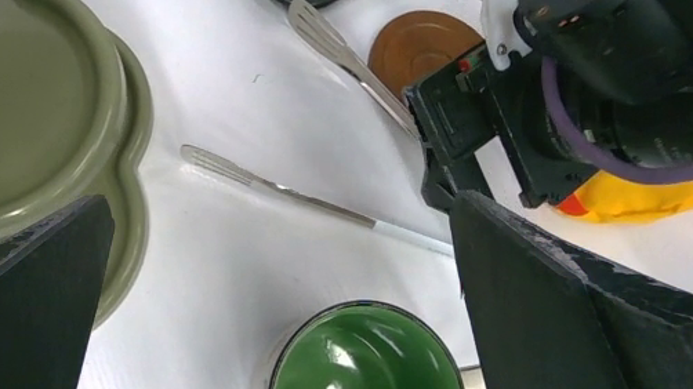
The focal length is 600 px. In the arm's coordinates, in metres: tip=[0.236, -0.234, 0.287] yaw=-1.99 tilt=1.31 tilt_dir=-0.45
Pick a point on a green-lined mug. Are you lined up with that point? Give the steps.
Green-lined mug: pixel (370, 388)
Going straight down, the gripper lands at: (228, 327)
Offset right in the picture ≈ 0.089 m
Offset up in the picture ≈ -0.039 m
Picture right, in the arm's axes = (cos(yaw), sin(yaw)) = (cos(-1.99), sin(-1.99)) = (-0.407, -0.913)
Picture up, in the arm's axes = (-sin(yaw), cos(yaw)) = (0.913, -0.407)
Move = offset right · picture right + offset up · picture up = 0.089 · (-0.407, -0.913) + (-0.039) · (0.913, -0.407) = (-0.072, -0.065) m
New position = tip + move = (0.236, -0.234) + (-0.072, -0.065) = (0.164, -0.299) m
Distance to move = √((-0.072)² + (-0.065)²) = 0.097 m
Lined up (within 0.02 m)? 0.097 ≥ 0.02, so no
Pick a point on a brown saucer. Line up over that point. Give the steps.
Brown saucer: pixel (427, 36)
Going straight down, the gripper lands at: (228, 327)
Offset right in the picture ≈ 0.156 m
Offset up in the picture ≈ 0.232 m
Picture right, in the arm's axes = (cos(yaw), sin(yaw)) = (cos(-1.99), sin(-1.99)) = (-0.407, -0.913)
Picture up, in the arm's axes = (-sin(yaw), cos(yaw)) = (0.913, -0.407)
Move = offset right · picture right + offset up · picture up = 0.156 · (-0.407, -0.913) + 0.232 · (0.913, -0.407) = (0.148, -0.237) m
New position = tip + move = (0.236, -0.234) + (0.148, -0.237) = (0.384, -0.471) m
Distance to move = √(0.148² + (-0.237)²) = 0.279 m
Lined up before moving (within 0.02 m)? 0.279 ≥ 0.02, so no
